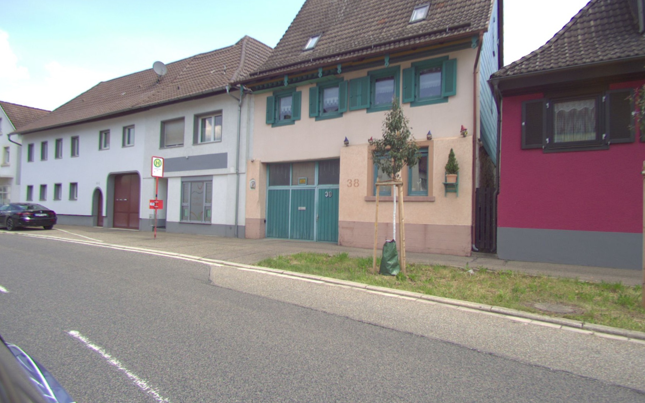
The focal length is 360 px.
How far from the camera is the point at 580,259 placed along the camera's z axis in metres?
8.29

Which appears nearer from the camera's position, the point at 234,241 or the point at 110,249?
the point at 110,249

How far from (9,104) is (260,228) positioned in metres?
26.9

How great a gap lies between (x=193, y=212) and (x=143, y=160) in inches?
181

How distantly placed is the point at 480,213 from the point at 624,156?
3.27 metres

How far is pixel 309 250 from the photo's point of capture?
10273 millimetres

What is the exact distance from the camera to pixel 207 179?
50.5 feet

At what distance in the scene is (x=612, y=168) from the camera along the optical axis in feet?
26.3

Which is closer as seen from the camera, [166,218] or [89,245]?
[89,245]

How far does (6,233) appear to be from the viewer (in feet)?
55.5

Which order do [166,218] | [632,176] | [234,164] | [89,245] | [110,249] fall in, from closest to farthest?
[632,176], [110,249], [89,245], [234,164], [166,218]

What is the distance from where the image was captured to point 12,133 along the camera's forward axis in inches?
954

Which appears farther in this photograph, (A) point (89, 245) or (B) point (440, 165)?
(A) point (89, 245)

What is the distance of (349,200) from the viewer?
11.6m

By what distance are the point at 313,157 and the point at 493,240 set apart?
635 cm

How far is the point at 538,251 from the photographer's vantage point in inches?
344

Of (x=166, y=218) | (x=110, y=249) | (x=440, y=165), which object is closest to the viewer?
(x=440, y=165)

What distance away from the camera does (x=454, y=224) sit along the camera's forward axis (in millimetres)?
9849

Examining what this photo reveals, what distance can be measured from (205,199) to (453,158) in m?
10.6

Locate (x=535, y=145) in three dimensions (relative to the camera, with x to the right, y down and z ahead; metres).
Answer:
(5.28, -1.35, 8.84)

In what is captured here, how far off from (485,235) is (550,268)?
7.05 feet

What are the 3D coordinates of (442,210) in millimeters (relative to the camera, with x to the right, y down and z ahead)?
(3374, 247, 10037)

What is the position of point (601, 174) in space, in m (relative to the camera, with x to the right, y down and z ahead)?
(6.37, -0.59, 8.14)
